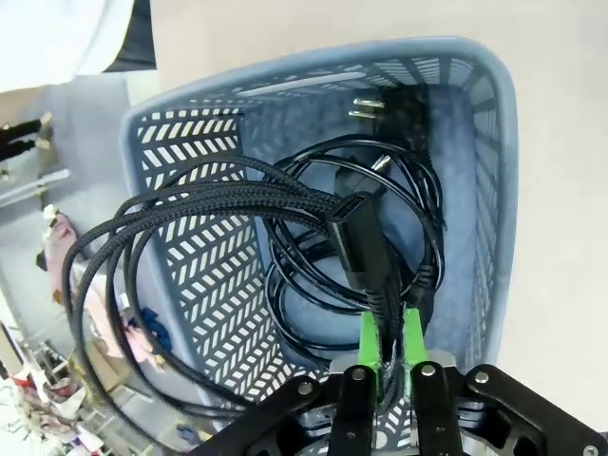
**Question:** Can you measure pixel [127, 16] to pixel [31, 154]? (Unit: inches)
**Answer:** 111.0 in.

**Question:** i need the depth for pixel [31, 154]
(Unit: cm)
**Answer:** 216.4 cm.

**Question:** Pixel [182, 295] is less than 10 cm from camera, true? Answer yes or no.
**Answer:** No.

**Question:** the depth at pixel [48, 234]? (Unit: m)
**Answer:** 2.254 m.

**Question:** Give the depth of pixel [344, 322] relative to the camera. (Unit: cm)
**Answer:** 33.2 cm.

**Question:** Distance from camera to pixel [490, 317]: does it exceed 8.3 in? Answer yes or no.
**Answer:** No.

